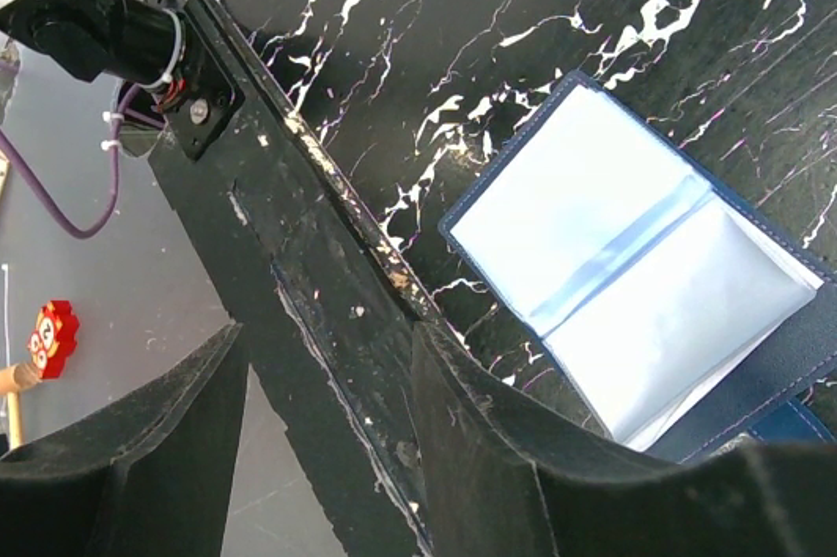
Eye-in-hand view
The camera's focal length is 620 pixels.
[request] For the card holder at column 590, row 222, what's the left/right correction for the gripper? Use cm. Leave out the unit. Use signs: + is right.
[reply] 11.5
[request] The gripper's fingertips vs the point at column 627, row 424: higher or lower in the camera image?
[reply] higher
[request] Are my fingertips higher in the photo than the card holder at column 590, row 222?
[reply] no
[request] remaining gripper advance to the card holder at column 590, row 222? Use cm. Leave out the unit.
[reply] 10.8
